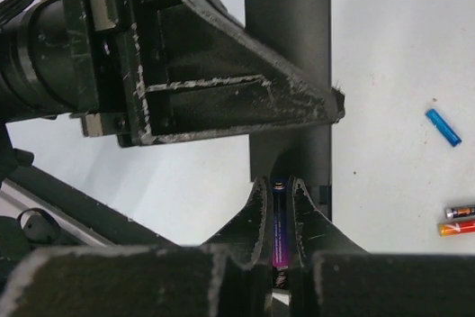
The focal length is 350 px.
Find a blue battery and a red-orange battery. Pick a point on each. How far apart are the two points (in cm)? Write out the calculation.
Blue battery: at (443, 128), depth ≈ 34.4 cm
Red-orange battery: at (464, 225), depth ≈ 31.4 cm
Difference in the image plane ≈ 8.9 cm
Depth difference = 34.4 − 31.4 = 3.0 cm
Total distance = √(difference in the image plane² + depth difference²) = √(8.9² + 3.0²) = 9.4 cm
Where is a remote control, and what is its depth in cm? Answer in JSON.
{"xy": [288, 37], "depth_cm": 14.9}
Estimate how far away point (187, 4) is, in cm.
14.3
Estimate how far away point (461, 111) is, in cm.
35.1
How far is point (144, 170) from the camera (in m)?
0.441
